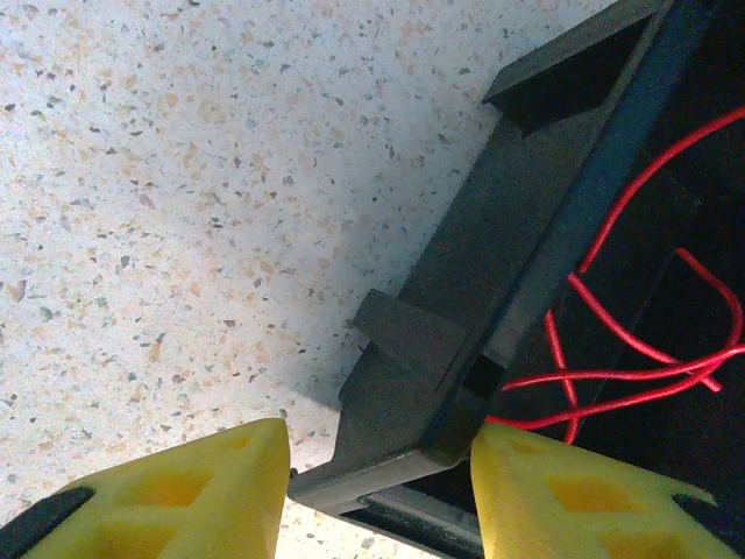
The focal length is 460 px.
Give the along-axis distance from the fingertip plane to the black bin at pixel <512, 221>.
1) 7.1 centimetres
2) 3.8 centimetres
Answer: 2)
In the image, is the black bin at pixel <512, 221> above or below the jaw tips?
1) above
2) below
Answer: 1)
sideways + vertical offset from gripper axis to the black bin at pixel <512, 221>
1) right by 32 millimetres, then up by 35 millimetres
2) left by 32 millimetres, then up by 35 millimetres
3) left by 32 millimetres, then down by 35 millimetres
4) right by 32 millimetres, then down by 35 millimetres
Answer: 1)
